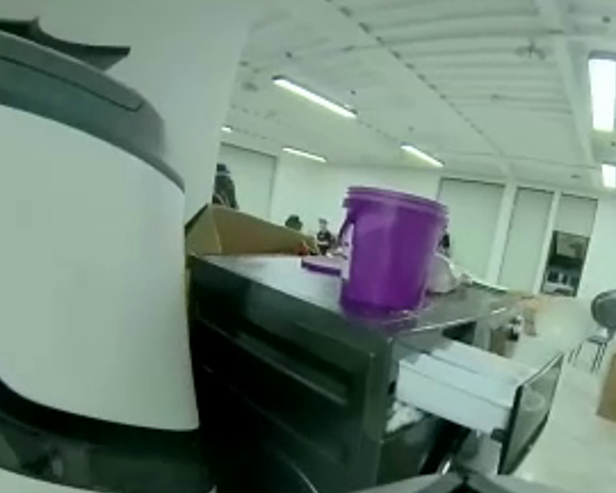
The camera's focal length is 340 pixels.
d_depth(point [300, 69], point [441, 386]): 3.70 meters
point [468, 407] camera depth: 0.33 meters
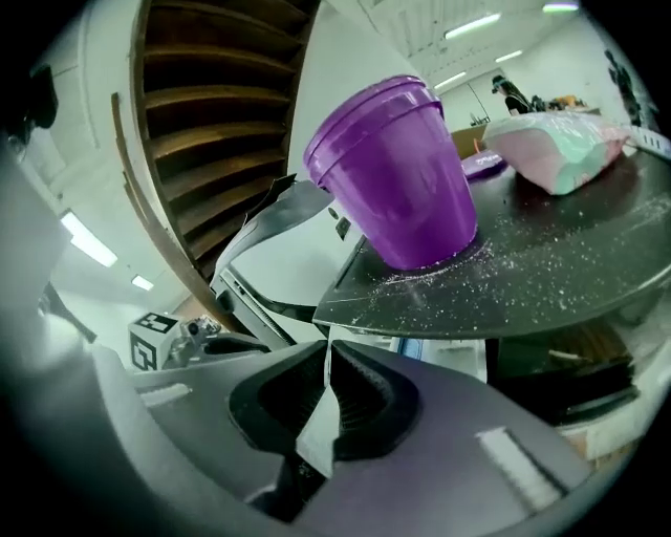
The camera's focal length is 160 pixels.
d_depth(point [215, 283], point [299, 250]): 0.15 meters
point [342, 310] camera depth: 0.19 meters
